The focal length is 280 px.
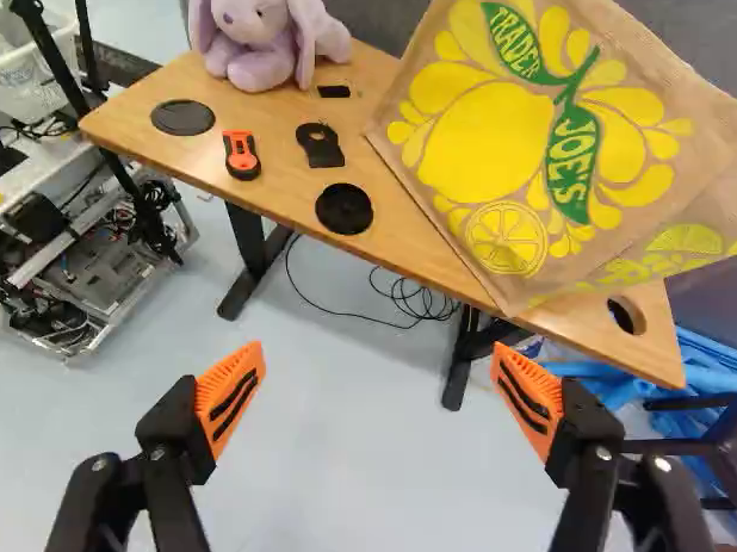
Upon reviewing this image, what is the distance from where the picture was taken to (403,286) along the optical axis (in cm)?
121.8

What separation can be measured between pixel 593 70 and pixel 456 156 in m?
0.18

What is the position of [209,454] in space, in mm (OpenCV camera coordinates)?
(-68, 77, 119)

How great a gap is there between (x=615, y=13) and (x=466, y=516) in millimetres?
1176

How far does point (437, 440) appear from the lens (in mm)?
942

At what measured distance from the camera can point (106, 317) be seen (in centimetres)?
83.2

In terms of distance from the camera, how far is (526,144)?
1.226 feet

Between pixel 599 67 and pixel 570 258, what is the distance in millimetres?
207

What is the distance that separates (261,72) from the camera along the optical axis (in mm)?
511

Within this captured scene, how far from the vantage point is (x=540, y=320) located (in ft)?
1.41

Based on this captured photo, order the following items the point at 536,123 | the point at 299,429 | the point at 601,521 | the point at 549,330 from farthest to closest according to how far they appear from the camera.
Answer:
the point at 299,429, the point at 549,330, the point at 536,123, the point at 601,521

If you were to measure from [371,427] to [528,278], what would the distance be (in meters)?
0.77

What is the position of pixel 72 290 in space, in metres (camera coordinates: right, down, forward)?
(-0.726, 0.036, 0.707)

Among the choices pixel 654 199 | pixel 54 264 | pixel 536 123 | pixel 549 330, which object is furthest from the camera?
pixel 54 264

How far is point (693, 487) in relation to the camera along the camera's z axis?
0.278ft

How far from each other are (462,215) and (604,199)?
0.557 feet

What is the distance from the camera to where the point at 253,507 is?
758 mm

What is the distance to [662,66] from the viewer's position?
0.868 ft

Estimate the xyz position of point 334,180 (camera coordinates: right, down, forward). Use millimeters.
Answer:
(-55, -155, 477)

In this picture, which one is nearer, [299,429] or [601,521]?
[601,521]

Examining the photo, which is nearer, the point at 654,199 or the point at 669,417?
the point at 654,199

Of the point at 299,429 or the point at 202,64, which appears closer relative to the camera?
the point at 202,64

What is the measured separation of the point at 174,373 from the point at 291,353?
349 millimetres
